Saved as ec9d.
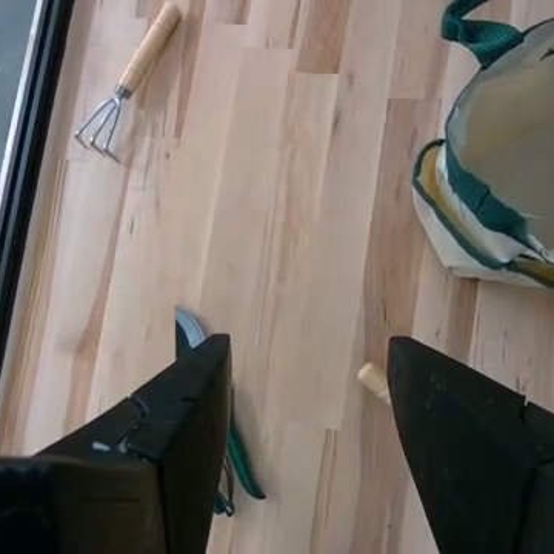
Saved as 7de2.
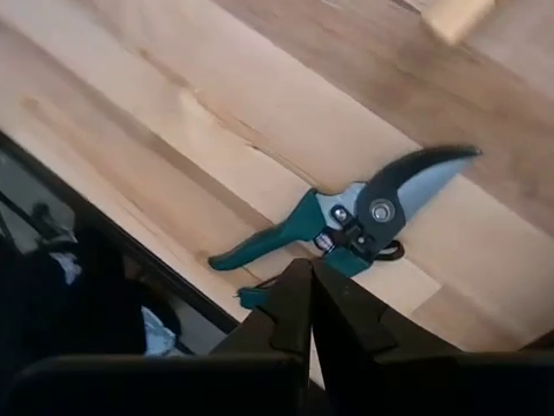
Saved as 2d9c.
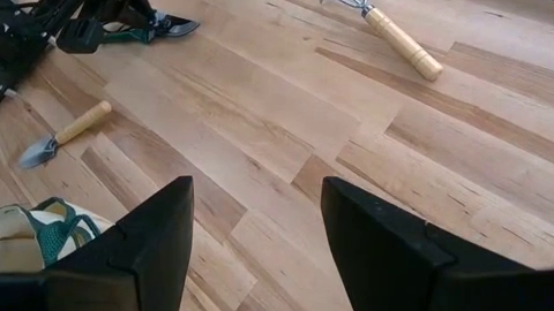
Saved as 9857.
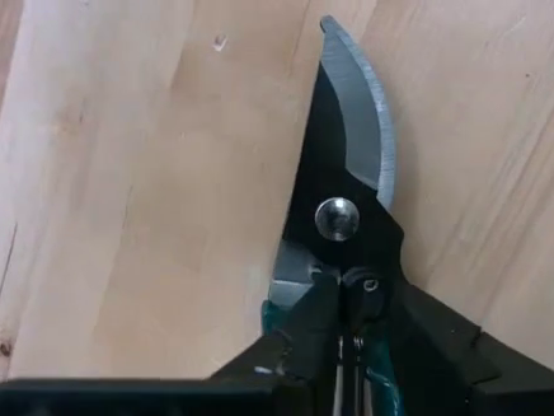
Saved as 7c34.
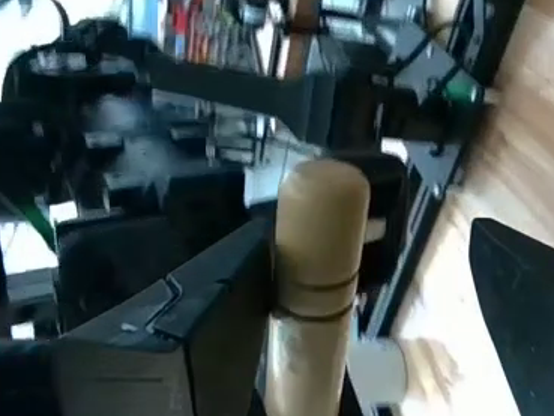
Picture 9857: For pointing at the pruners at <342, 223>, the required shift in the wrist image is up.
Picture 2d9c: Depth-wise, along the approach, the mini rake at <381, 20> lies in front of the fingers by 287mm.
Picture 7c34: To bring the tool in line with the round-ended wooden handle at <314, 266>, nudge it left.
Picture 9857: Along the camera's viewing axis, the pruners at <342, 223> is 104mm out.
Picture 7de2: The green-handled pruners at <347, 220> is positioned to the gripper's right.
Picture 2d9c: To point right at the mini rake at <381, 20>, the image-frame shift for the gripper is up.
